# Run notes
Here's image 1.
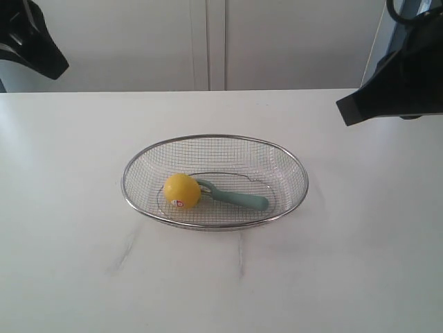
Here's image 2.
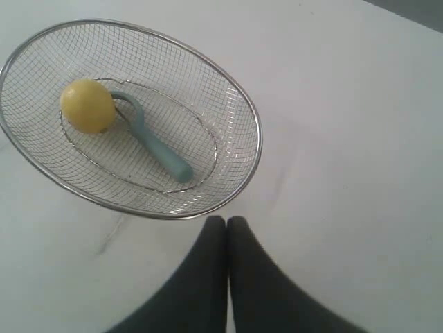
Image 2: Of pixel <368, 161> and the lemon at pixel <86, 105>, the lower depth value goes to the lemon at pixel <86, 105>.
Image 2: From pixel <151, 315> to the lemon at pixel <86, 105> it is 36.2 centimeters.
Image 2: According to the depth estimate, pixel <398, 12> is 58.6 centimeters from the camera.
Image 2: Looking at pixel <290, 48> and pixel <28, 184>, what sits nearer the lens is pixel <28, 184>.
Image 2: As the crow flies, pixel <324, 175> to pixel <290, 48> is 20.8 centimeters.
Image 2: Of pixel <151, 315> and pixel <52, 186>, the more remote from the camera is pixel <52, 186>.
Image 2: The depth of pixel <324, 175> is 44.7 centimeters.
